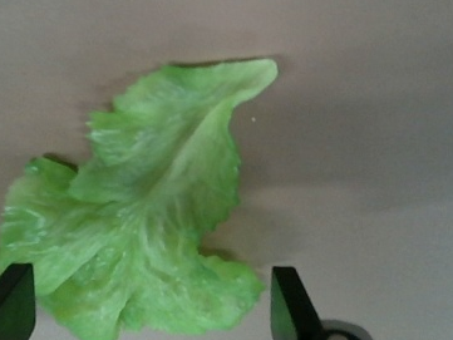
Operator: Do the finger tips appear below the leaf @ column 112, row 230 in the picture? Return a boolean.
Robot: True
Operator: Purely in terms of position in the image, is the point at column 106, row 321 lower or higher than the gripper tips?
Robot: Lower
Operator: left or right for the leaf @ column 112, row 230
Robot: Left
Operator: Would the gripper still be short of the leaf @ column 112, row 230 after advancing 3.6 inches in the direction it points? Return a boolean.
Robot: False
